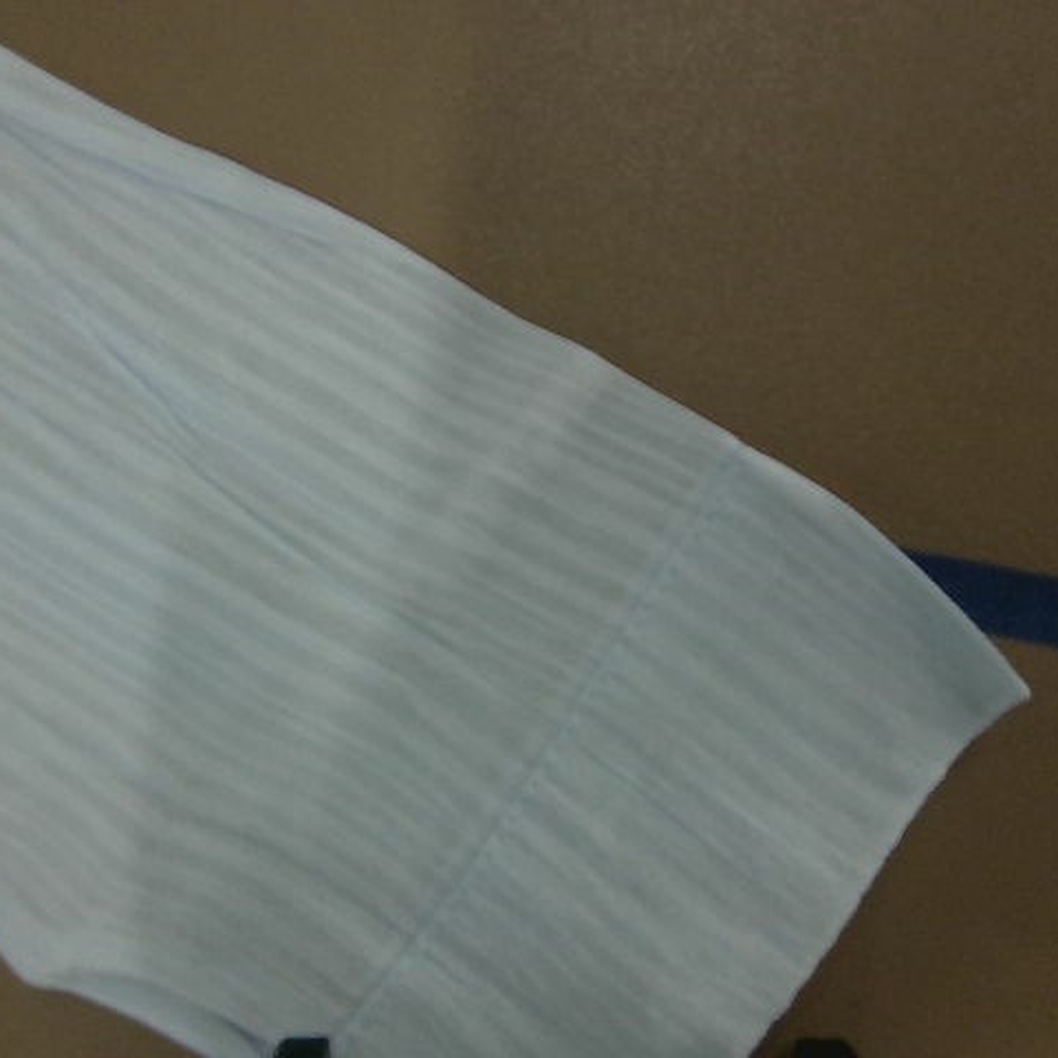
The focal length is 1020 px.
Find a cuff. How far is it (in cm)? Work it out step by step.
Location: (737, 730)
Endpoints: (547, 748), (829, 944)
Size in pixels = √((829 − 547)² + (944 − 748)²) = 343 px
Actual size ≈ 5.0 cm
Depth = focal length × actual size / size in pixels = 1020 × 5.0 / 343 = 14.9 cm
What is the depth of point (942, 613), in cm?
14.6
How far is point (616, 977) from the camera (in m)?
0.15
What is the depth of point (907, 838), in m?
0.15
